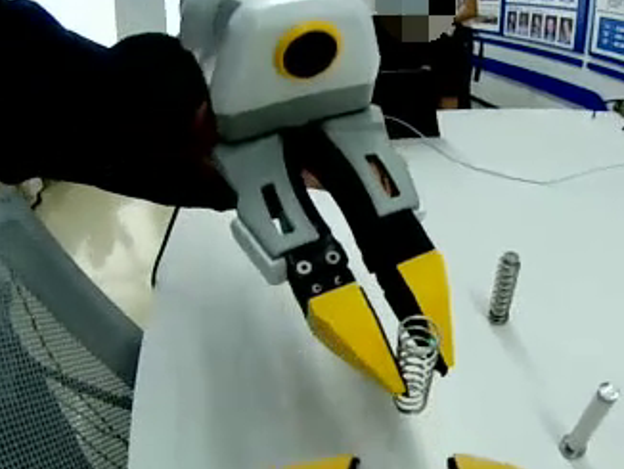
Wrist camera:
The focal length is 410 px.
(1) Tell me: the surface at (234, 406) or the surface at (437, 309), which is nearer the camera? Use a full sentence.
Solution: Of the surface at (234, 406) and the surface at (437, 309), the camera is closer to the surface at (437, 309).
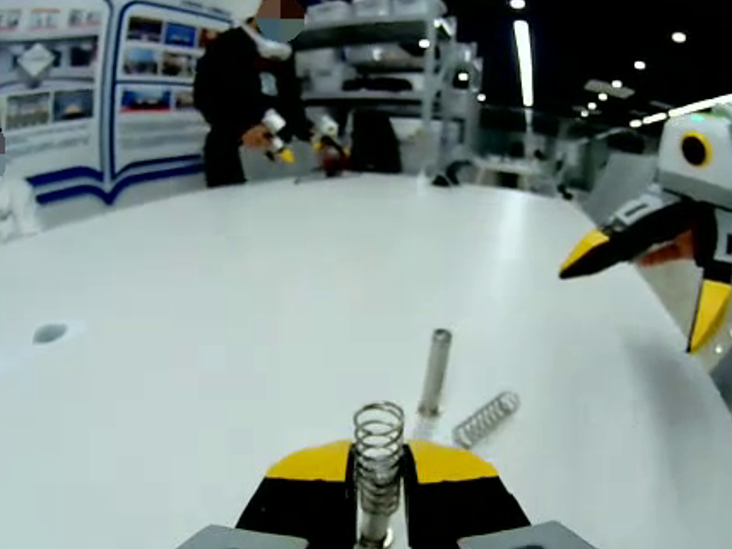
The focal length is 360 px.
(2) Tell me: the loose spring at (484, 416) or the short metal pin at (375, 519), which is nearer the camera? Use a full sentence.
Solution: Of the loose spring at (484, 416) and the short metal pin at (375, 519), the camera is closer to the short metal pin.
